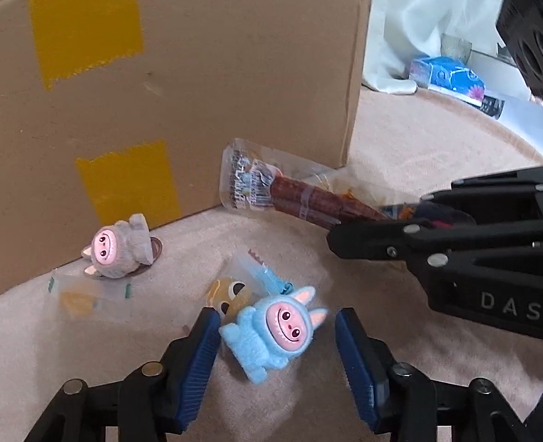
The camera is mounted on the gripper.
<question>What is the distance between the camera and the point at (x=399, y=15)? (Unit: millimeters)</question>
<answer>~402 millimeters</answer>
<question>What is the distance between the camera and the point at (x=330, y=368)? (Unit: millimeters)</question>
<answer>~111 millimeters</answer>
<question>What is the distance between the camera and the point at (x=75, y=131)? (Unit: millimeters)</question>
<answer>~111 millimeters</answer>
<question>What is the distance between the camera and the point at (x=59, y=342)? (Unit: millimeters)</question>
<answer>~113 millimeters</answer>
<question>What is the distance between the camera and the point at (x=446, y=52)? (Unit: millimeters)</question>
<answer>~483 millimeters</answer>
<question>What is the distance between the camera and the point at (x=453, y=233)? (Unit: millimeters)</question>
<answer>~88 millimeters</answer>
